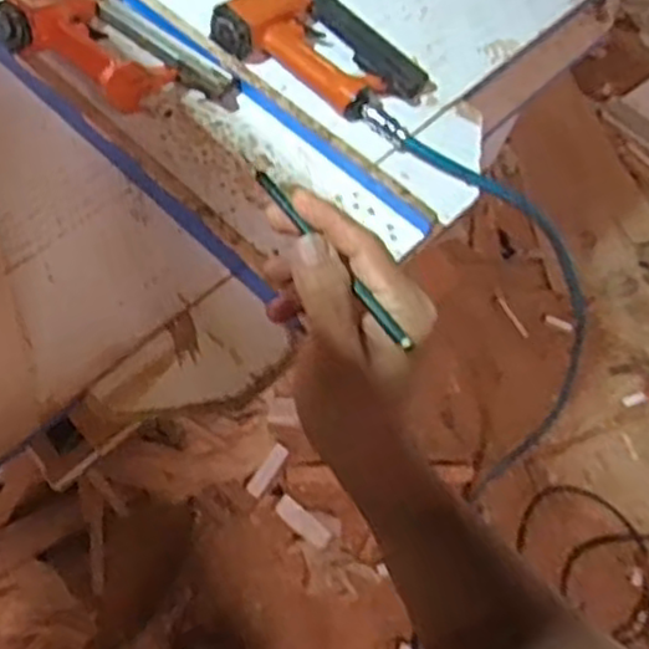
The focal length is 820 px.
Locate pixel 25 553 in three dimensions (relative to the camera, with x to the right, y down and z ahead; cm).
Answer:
(-47.2, 35.4, 131.0)

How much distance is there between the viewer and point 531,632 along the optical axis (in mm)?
451

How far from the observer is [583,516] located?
1.556 m

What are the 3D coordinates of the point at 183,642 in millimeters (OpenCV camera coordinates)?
(-228, 481, 1363)

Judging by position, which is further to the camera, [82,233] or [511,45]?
[511,45]

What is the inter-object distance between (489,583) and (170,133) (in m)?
0.541

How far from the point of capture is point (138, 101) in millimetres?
774

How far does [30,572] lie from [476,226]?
3.540 feet

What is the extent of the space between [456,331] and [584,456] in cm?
30.5

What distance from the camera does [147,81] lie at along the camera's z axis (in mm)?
768

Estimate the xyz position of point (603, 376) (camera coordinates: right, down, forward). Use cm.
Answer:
(50.2, 7.8, 166.9)

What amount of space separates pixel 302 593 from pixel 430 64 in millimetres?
881

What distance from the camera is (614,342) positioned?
1.696m

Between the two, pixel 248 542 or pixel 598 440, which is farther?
pixel 598 440

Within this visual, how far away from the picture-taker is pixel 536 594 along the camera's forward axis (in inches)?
18.07

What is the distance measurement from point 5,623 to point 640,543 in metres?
1.030

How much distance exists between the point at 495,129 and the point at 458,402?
0.552 meters

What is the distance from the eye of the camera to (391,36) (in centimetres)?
95.4

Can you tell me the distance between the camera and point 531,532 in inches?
60.04

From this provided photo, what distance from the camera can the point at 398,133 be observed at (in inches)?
34.08

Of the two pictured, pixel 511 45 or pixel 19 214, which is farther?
pixel 511 45

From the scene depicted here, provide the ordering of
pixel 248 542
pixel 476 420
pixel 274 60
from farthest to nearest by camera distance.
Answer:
pixel 476 420 > pixel 248 542 > pixel 274 60

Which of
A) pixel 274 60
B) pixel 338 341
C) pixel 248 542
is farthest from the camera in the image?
pixel 248 542
